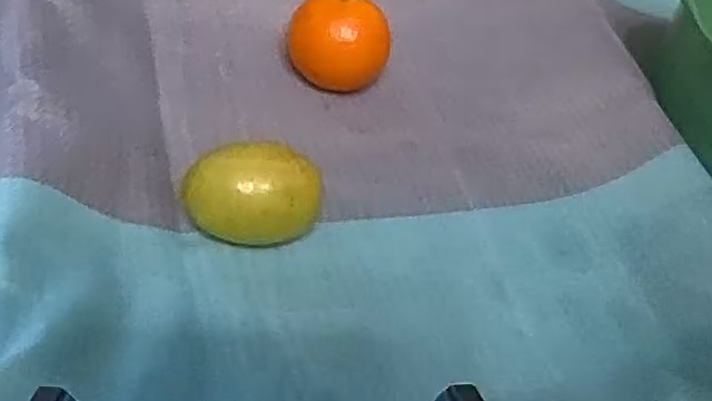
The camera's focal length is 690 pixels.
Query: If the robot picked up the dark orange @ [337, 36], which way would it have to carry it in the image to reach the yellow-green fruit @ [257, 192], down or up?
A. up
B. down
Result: B.
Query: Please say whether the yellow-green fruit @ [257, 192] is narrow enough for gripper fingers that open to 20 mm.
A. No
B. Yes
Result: A.
